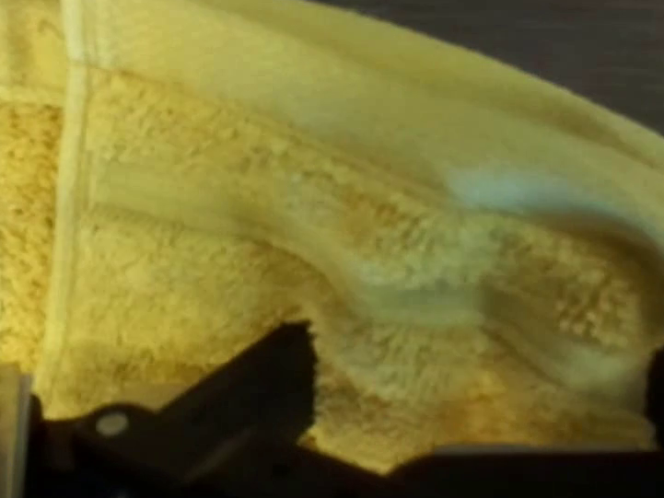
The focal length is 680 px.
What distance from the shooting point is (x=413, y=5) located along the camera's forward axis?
138 mm

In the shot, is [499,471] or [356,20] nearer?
[499,471]

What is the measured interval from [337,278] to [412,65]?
0.045 m

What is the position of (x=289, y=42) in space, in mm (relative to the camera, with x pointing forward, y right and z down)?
(128, -8, -40)

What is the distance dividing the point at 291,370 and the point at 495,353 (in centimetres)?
4.4

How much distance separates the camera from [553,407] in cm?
13.6

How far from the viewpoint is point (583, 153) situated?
0.121m

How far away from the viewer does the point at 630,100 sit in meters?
0.138

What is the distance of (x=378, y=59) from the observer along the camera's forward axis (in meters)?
0.130

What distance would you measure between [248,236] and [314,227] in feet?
0.049

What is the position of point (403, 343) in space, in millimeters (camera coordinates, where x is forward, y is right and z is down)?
(138, 15, 19)

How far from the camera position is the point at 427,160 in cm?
12.8

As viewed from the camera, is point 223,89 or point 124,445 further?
point 223,89

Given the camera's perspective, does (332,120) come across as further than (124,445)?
Yes

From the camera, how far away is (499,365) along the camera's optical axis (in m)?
0.138

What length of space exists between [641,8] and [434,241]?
62 millimetres

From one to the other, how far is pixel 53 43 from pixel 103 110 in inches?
0.70

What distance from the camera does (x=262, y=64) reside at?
130mm

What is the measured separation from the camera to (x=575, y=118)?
0.414 ft

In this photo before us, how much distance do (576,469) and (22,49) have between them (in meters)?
0.129

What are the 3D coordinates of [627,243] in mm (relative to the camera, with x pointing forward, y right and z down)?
(125, 55, -1)
